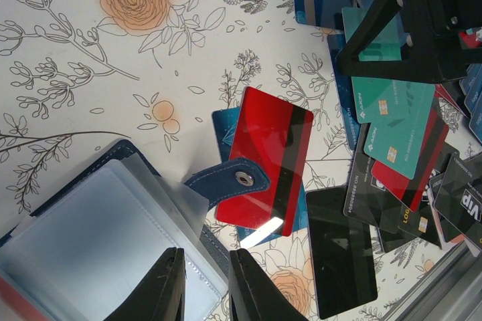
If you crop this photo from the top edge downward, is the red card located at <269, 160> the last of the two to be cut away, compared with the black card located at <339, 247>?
No

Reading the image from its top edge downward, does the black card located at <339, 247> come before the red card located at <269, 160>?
No

